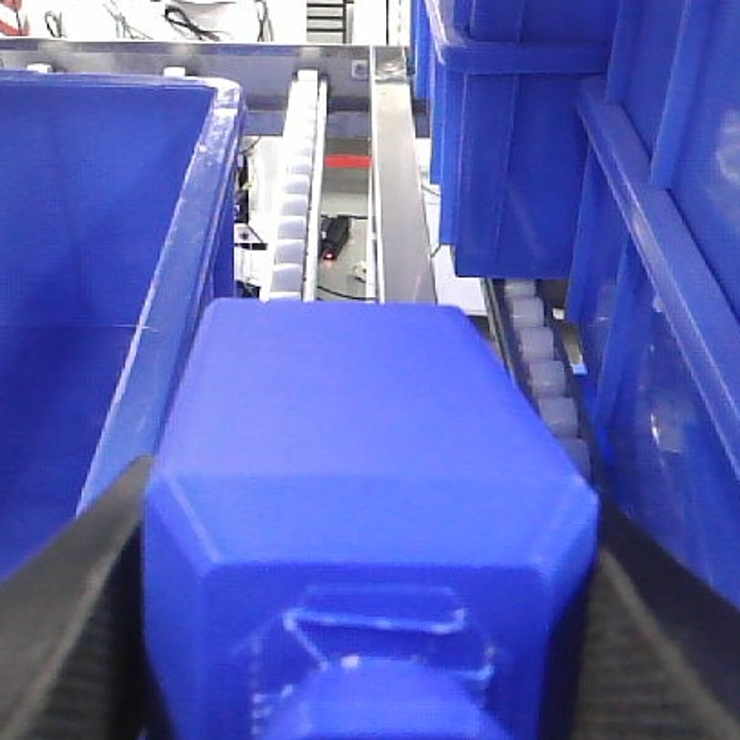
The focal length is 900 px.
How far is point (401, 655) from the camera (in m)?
0.077
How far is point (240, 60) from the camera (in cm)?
100.5
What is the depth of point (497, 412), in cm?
11.2
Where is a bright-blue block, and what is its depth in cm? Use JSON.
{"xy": [370, 525], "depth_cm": 8.2}
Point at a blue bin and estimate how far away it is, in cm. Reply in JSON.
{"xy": [4, 243], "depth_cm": 55.7}
